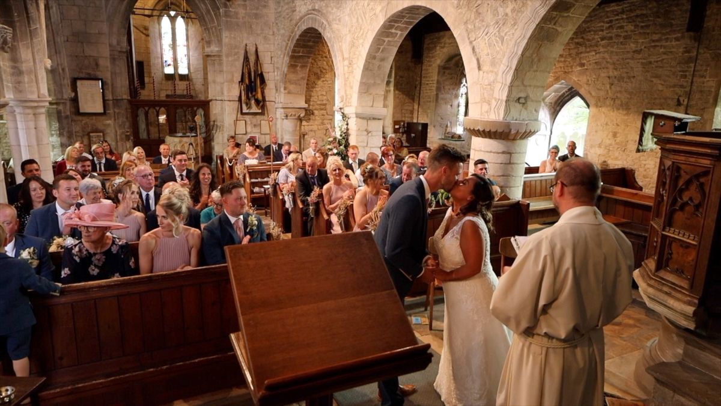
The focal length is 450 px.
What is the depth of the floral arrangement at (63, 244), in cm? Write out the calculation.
Opposite edges: (49, 245), (79, 240)
Actual size ≈ 26.1 cm
Apparent size = √((79 - 49)² + (245 - 240)²) = 30 px
Depth = focal length · actual size / apparent size = 450 · 26.1 / 30 = 391.5 cm
